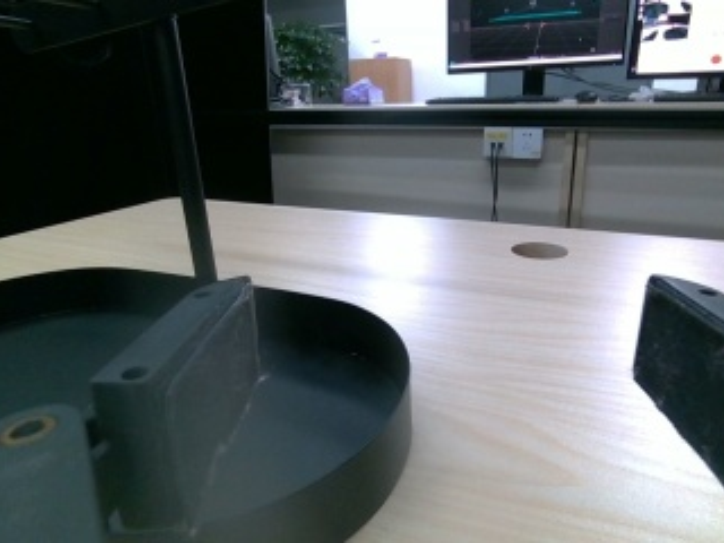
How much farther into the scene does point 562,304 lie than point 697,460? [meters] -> 0.142
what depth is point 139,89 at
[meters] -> 1.218
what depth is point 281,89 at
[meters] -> 1.879
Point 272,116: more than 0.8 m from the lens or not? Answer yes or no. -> yes
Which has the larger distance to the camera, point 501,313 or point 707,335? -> point 501,313
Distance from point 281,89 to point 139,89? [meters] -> 0.744
